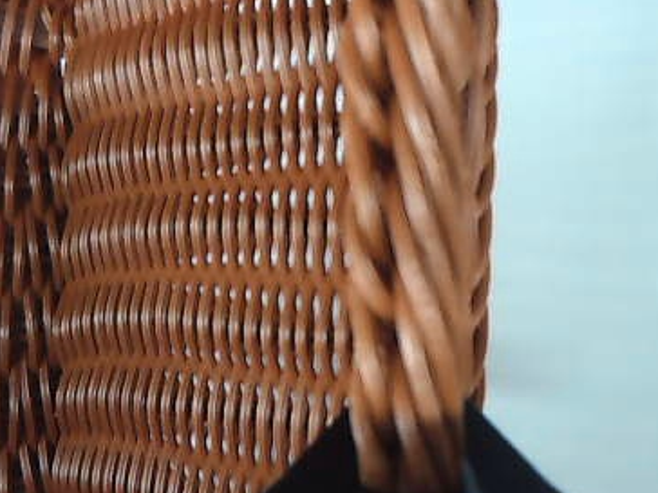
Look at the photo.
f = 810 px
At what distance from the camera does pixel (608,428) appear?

~260 mm.

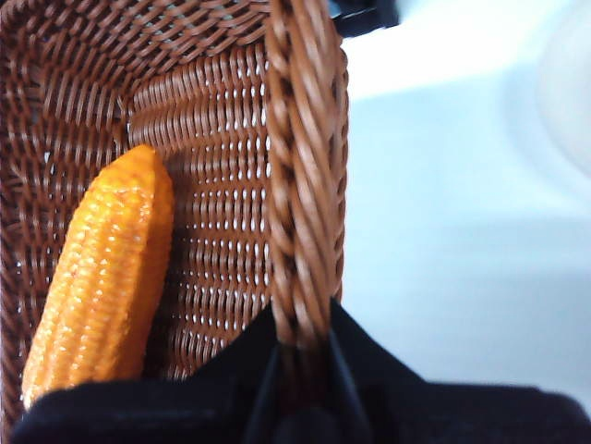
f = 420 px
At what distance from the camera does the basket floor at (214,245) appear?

~201 mm.

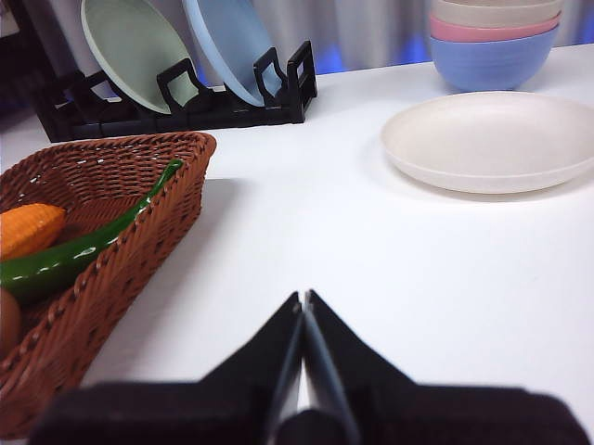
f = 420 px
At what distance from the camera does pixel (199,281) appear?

~317 mm.

